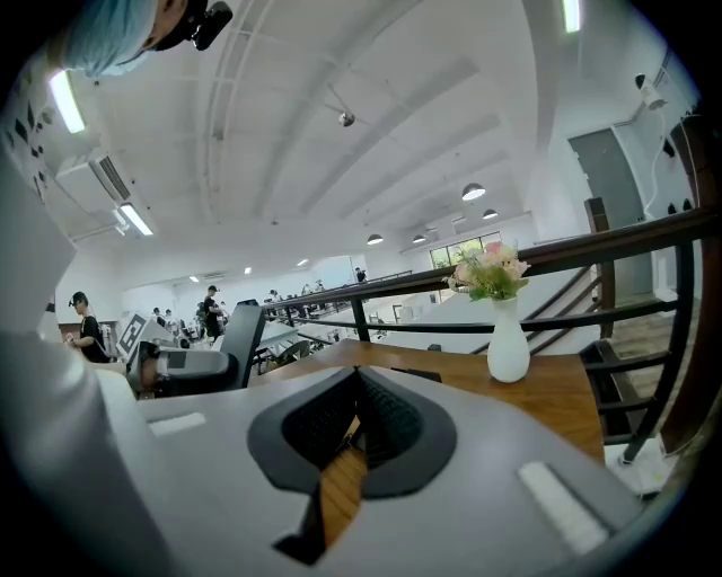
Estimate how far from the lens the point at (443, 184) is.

About 4231 millimeters from the camera.

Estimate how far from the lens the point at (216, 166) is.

About 2230 millimeters from the camera.

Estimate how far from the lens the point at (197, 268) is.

About 3827 millimeters from the camera.

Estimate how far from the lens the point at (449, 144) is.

About 2871 millimeters from the camera.

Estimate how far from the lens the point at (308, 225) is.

About 5314 millimeters from the camera.

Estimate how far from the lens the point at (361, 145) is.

About 3011 millimeters from the camera.

